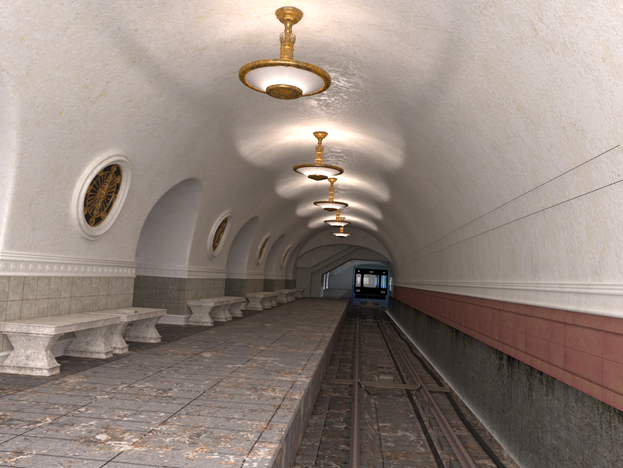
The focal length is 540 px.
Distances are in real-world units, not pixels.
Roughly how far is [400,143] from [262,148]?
297 cm

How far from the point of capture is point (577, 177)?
4.58 metres

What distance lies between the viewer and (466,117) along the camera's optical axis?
6457 mm

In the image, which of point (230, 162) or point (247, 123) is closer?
point (247, 123)

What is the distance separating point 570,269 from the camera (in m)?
4.98

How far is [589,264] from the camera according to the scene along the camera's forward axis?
15.0 ft

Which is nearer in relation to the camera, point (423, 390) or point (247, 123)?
point (247, 123)

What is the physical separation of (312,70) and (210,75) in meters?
2.15

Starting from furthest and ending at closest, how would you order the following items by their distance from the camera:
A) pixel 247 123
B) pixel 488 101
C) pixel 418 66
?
pixel 247 123
pixel 418 66
pixel 488 101

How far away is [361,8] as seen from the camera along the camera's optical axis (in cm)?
555

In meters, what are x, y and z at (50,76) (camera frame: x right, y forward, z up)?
(-2.51, 5.19, 1.51)

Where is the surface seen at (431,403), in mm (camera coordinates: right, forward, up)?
(2022, 9080, -2841)

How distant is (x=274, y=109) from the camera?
29.9 feet

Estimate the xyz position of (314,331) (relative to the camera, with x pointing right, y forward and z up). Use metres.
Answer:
(0.07, 11.43, -2.07)

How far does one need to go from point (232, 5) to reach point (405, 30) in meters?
1.84

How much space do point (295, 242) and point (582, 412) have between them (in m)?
21.6

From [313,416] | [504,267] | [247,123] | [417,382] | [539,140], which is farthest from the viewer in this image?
[417,382]

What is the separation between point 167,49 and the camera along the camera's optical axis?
6104mm

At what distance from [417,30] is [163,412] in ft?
14.1

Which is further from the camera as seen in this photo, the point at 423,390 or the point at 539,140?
the point at 423,390

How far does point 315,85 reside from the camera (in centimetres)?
583

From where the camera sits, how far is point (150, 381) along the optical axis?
543cm

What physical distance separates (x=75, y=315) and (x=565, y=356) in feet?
18.0
